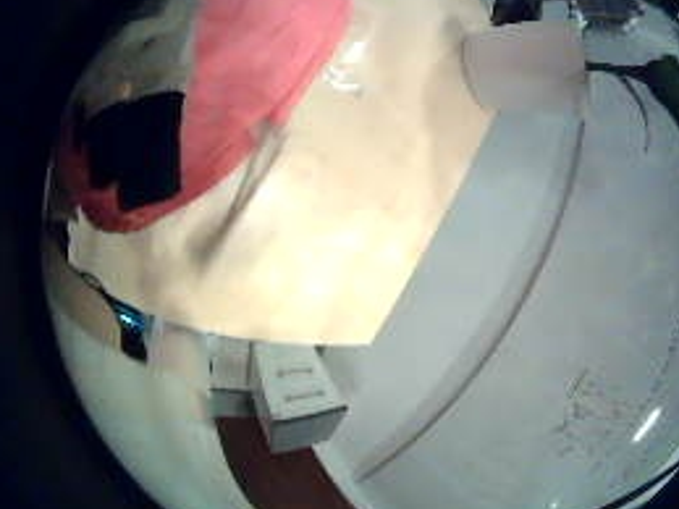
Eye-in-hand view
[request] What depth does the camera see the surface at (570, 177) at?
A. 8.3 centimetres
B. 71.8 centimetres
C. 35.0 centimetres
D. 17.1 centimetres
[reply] C
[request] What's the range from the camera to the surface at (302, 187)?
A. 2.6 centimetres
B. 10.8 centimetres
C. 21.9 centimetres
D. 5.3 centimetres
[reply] C
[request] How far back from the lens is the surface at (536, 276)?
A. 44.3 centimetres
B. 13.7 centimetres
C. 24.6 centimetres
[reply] A
